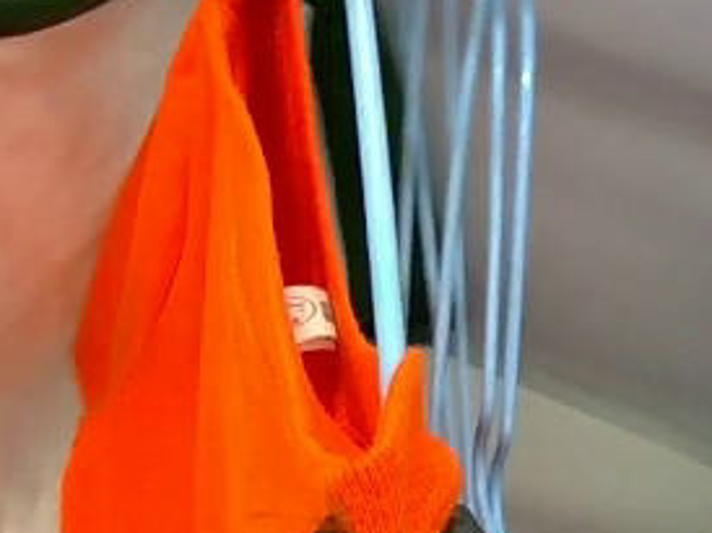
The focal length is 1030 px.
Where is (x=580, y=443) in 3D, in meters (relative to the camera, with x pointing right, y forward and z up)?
(0.143, 0.638, -0.112)

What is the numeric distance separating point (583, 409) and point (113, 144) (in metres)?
0.346

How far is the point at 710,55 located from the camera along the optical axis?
501 millimetres

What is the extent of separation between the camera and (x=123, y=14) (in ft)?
1.405

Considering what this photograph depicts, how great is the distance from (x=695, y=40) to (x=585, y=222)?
0.429 ft

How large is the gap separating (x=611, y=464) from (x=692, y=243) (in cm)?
15.0

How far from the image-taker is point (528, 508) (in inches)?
23.62

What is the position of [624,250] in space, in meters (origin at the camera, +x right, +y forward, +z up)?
(0.158, 0.599, 0.009)

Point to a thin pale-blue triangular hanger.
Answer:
[370,126]

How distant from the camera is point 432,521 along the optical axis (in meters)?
0.118

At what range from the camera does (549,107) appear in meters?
0.561

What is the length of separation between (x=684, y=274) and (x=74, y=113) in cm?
34.8

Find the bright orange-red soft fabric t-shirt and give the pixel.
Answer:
(188, 461)

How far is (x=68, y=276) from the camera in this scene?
1.637 ft

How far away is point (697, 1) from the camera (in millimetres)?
488

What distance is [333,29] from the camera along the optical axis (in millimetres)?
508
